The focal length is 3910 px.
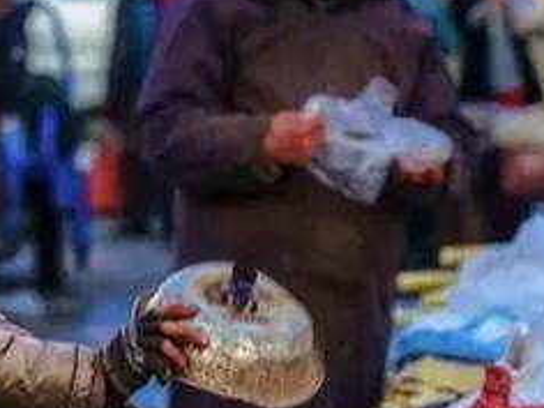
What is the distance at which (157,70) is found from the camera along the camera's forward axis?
9.03 meters

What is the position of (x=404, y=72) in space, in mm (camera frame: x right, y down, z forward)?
(310, -307, 9153)

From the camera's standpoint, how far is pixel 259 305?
6233 mm

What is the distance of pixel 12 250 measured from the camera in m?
19.3

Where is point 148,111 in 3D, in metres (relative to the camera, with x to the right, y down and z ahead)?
(-0.28, -0.21, 9.00)

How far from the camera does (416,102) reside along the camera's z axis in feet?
30.2

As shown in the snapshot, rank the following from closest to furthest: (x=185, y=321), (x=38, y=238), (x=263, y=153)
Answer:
(x=185, y=321) < (x=263, y=153) < (x=38, y=238)

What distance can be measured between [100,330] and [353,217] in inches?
372

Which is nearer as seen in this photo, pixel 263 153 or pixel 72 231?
pixel 263 153

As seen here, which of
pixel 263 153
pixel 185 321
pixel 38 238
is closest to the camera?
pixel 185 321

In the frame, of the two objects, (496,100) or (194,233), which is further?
(496,100)

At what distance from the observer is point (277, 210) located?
9.06 m

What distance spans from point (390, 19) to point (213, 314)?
125 inches

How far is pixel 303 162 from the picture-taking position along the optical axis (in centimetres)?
871

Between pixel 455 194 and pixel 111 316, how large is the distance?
33.3ft

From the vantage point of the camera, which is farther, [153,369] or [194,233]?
[194,233]

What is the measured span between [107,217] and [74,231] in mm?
4961

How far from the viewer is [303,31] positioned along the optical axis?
29.5ft

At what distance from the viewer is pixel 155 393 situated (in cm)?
1432

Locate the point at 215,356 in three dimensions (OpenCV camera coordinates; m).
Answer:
(-0.09, 0.23, 5.89)

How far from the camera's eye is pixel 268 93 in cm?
904

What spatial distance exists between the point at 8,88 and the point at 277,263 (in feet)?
24.9

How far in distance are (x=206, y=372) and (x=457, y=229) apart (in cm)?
1303
